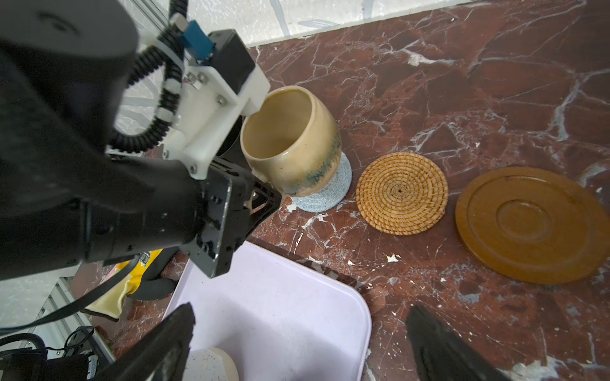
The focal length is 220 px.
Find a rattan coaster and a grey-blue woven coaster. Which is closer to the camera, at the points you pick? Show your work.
Rattan coaster: pixel (401, 193), depth ≈ 27.4 cm
Grey-blue woven coaster: pixel (333, 191), depth ≈ 31.4 cm
Compare the depths: 27.4 < 31.4
Closer: rattan coaster
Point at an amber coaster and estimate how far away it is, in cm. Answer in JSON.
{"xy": [531, 224], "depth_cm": 20.8}
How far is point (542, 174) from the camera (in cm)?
21.7
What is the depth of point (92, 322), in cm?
45.2
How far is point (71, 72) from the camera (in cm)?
5.2
